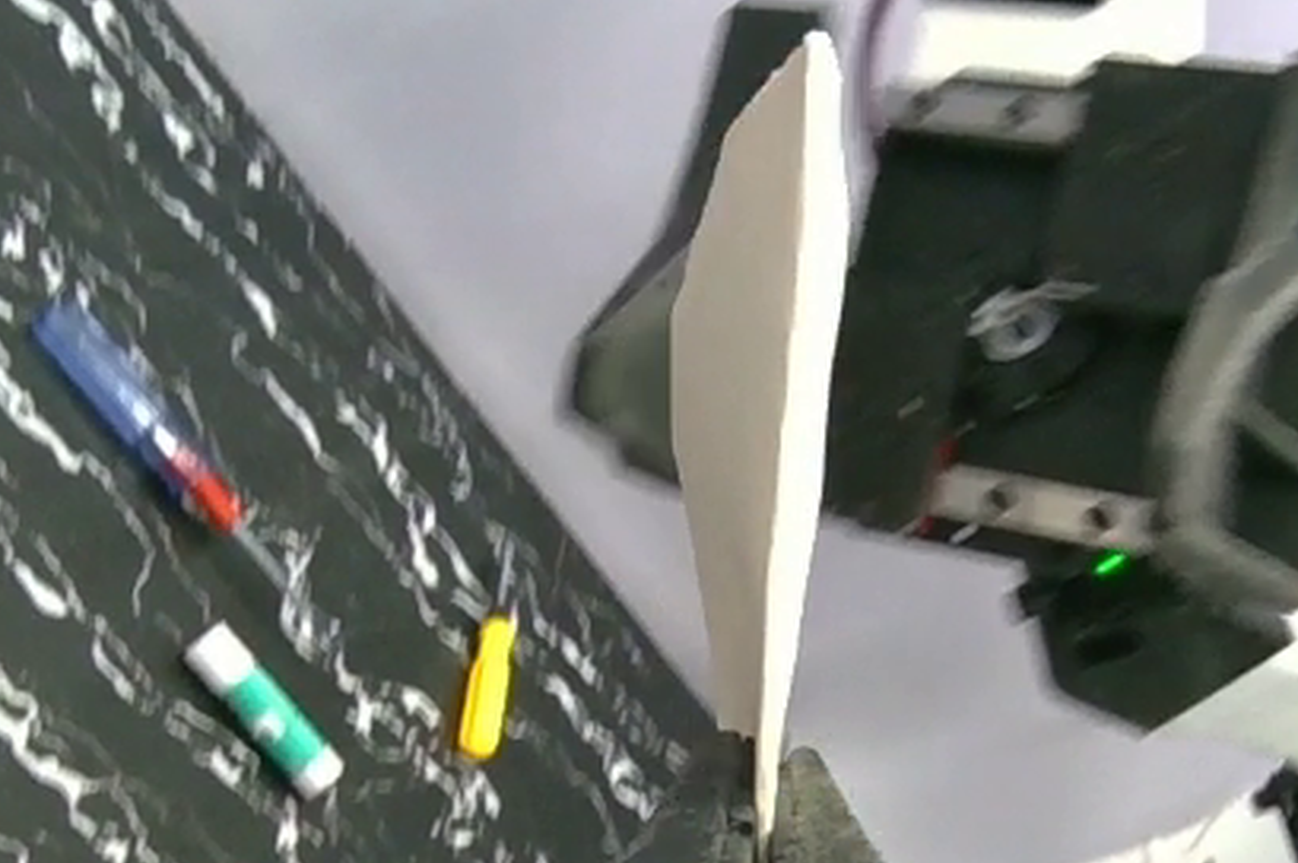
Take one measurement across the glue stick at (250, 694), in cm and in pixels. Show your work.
Physical size: about 8.4 cm
Opposite edges: (200, 637), (329, 785)
Size in pixels = sqrt((329 - 200)^2 + (785 - 637)^2) = 196 px
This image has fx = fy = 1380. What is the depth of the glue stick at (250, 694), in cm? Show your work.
Depth = focal length * physical size / size in pixels = 1380 * 8.4 / 196 = 59.1 cm
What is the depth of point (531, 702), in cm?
76.7
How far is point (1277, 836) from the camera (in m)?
0.586
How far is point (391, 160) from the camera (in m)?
0.840
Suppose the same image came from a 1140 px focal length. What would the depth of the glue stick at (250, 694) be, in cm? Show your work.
Depth = focal length * physical size / size in pixels = 1140 * 8.4 / 196 = 48.9 cm
